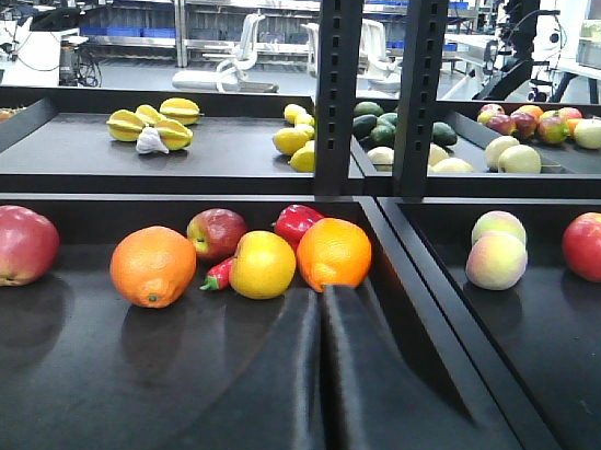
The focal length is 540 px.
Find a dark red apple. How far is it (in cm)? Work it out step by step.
Location: (20, 239)
Edge pixels: (21, 207), (21, 285)
Span in pixels = 285 - 207 = 78 px
Real span ~ 9.2 cm
Depth = focal length * real span / span in pixels = 540 * 9.2 / 78 = 63.7 cm
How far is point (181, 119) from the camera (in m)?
1.414
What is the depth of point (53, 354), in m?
0.544
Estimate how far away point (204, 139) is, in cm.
131.8
